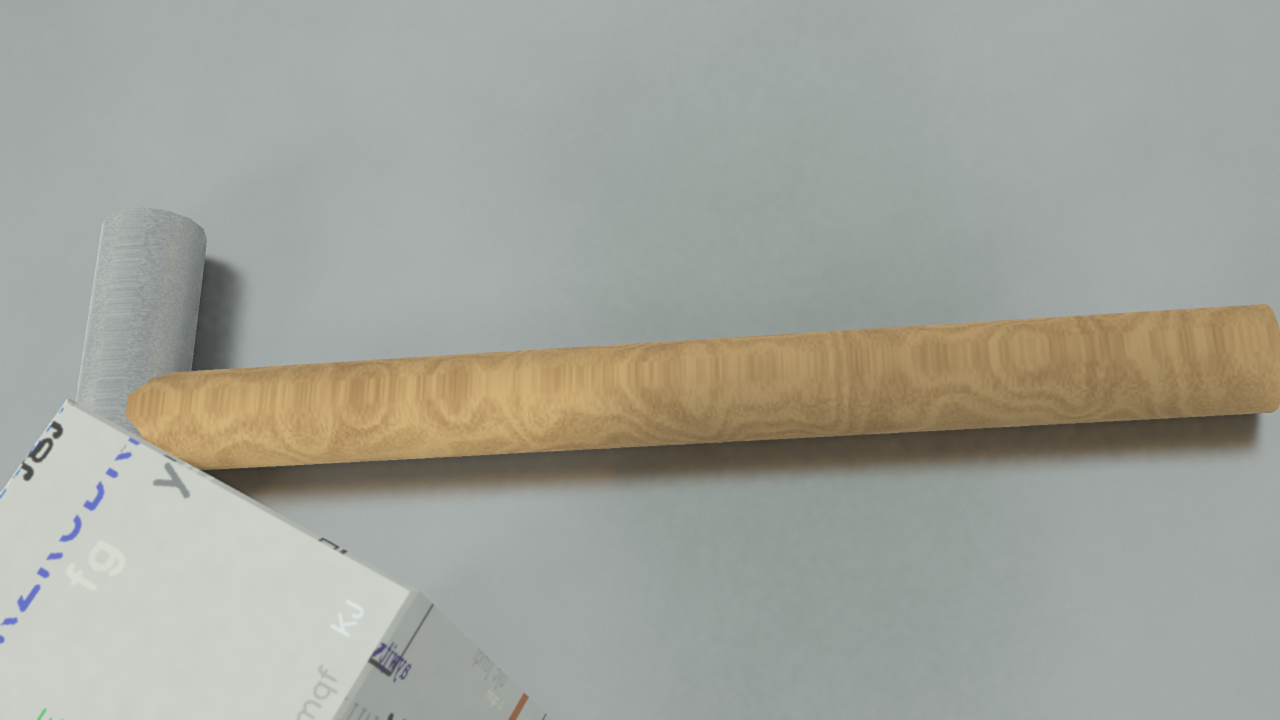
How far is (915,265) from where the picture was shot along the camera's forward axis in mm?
404

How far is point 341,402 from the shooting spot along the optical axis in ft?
1.261

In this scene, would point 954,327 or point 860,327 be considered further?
point 860,327

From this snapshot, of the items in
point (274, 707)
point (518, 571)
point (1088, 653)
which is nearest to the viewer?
point (274, 707)

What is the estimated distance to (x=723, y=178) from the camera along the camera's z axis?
42.3 cm

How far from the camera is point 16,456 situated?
42.1cm

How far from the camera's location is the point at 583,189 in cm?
42.8

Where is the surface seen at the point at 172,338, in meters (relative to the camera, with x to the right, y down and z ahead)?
(-0.118, -0.005, 0.406)

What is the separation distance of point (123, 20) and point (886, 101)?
226 mm

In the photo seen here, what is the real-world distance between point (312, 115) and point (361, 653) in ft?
0.846

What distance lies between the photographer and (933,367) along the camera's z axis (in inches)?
14.39

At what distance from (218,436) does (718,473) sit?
0.400 ft

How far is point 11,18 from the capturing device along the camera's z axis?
0.481 meters

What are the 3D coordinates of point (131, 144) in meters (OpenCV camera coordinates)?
(-0.145, -0.061, 0.456)

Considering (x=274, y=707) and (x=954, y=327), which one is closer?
(x=274, y=707)

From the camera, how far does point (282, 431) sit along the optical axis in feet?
1.269

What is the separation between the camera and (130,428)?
39.1 centimetres

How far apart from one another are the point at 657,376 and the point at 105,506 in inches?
6.35

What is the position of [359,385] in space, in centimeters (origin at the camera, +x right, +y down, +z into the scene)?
(-6.7, 0.6, 38.6)

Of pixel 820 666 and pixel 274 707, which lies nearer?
pixel 274 707

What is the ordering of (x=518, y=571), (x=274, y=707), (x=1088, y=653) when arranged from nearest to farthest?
(x=274, y=707)
(x=1088, y=653)
(x=518, y=571)

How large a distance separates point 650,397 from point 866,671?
0.080 metres

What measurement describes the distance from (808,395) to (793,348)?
0.012 m
